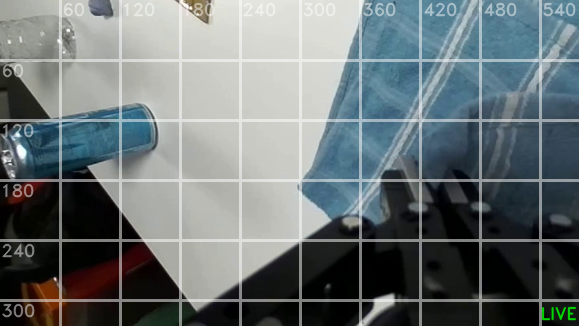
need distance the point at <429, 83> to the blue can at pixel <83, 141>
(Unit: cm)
43.3 cm
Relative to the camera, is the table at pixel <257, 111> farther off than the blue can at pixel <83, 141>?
no
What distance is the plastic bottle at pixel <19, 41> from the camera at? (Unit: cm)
71.5 cm
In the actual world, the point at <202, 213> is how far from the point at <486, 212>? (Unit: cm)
51.2 cm
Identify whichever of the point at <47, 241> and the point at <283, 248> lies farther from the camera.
the point at <47, 241>
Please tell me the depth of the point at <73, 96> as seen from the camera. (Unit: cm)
82.8 cm
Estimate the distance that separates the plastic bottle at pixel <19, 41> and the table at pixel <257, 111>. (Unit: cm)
46.1 cm
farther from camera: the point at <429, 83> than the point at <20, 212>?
no
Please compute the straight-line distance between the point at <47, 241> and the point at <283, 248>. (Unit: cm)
76.6 cm
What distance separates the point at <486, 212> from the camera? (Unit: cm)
12.0 cm
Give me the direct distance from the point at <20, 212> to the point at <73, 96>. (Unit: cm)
48.1 cm
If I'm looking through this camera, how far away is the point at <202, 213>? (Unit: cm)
60.4 cm
